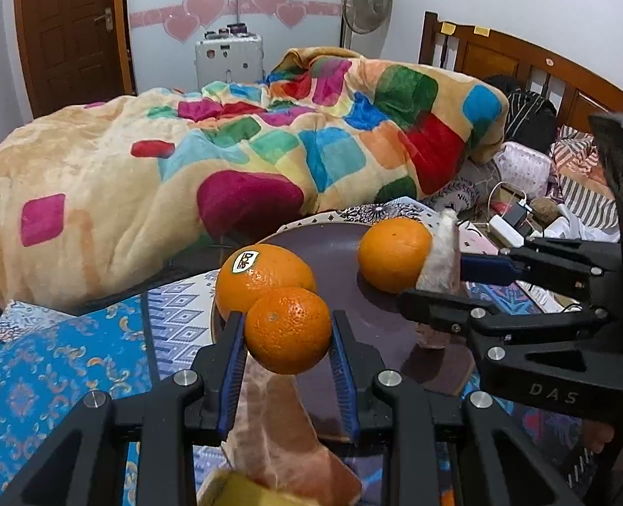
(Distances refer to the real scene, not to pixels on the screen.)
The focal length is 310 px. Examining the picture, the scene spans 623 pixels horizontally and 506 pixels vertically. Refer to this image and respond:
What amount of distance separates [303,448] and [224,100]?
2.978 ft

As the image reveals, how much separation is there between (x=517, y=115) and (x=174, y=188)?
1.090 metres

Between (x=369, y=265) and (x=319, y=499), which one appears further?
(x=369, y=265)

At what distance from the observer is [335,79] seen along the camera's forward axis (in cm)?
74.6

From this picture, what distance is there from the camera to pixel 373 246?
22.9 cm

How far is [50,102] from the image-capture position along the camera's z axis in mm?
1532

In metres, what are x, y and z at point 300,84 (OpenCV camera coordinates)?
(-0.030, -0.558, 0.916)

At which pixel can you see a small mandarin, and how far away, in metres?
[288,330], 0.100 metres

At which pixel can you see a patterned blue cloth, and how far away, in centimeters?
(53, 370), 16.7 centimeters

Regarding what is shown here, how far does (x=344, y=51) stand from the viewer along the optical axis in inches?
34.82

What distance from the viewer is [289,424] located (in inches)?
5.43

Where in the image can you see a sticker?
(246, 261)

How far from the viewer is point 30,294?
0.320 m

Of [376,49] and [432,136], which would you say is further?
[376,49]

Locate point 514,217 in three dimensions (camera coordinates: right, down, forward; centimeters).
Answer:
(47.3, -7.6, 60.0)

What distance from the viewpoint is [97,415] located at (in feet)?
0.173

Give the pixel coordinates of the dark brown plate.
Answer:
(368, 335)

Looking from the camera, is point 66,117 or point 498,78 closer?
point 66,117

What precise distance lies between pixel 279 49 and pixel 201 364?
2.132m

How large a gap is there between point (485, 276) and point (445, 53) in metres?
1.612

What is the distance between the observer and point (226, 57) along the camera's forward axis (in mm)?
1318
